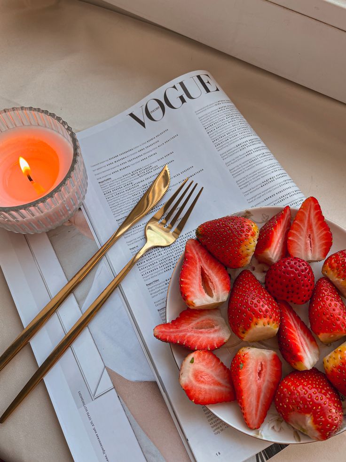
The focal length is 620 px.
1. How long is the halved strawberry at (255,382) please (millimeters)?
Roughly 47 mm.
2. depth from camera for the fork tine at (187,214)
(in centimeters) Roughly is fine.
Around 44 cm.
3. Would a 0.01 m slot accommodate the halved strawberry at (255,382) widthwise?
No.
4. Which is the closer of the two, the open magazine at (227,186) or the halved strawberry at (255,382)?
The halved strawberry is the nearer one.
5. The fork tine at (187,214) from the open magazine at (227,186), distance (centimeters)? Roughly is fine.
4 cm or so.
